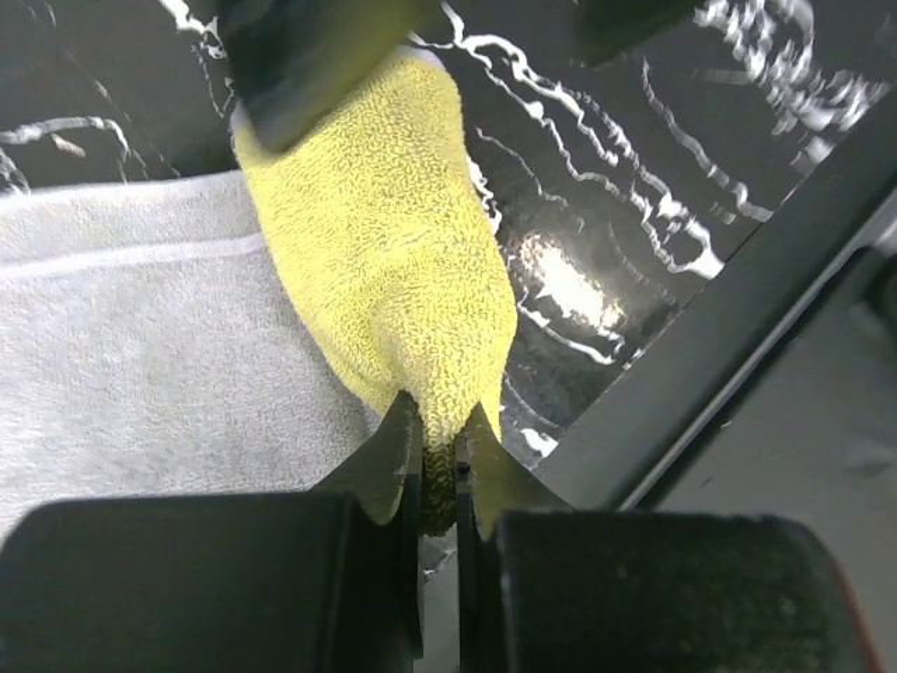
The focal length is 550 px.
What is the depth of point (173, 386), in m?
0.185
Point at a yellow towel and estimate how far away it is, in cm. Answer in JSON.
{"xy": [390, 267], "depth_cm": 13.5}
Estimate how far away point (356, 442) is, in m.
0.192
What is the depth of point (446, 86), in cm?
15.9
